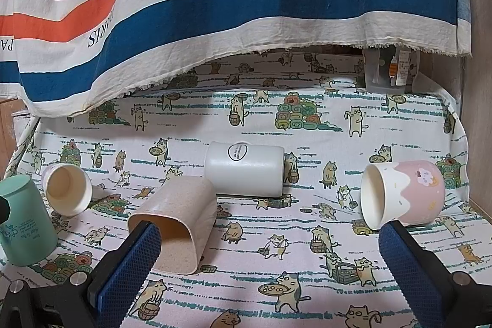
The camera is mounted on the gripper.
Quick question, how long is the white cup at pixel (239, 169), in inches?

~4.3 in.

Exceeds 2 in in width: the white cup at pixel (239, 169)? Reply YES or NO.

YES.

which of the white cup at pixel (239, 169) and the beige cup at pixel (182, 207) does the camera see from farther away

The white cup.

